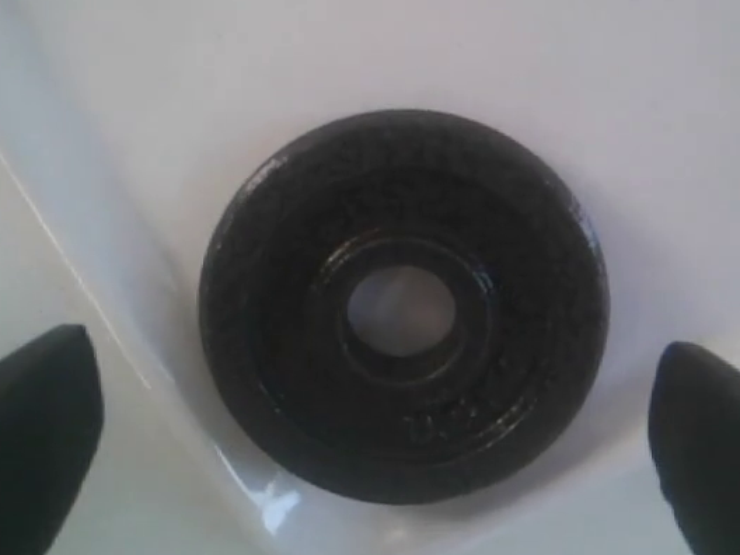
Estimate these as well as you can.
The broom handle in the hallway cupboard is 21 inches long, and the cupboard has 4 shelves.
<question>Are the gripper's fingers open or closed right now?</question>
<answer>Open, fingers wide apart</answer>
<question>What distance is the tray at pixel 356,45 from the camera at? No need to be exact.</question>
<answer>About 17 centimetres from the camera.</answer>
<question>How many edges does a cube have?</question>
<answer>A cube has 12 edges.</answer>
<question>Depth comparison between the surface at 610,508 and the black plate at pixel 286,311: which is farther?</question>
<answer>The surface at 610,508, I'd say.</answer>
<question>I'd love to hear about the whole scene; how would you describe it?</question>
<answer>A dark, ring-shaped disc with a raised rim and some raised markings lies in a shiny white tray. The tray's edges meet at a corner near the bottom, with a pale surface beyond them. Dark, blurry fingertips poke in from the left and right sides.</answer>
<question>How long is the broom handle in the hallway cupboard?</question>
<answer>The broom handle is 21 inches long.</answer>
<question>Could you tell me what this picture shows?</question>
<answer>A round black disc with a hole in its middle, much like a small weight plate, sits in a white tray.</answer>
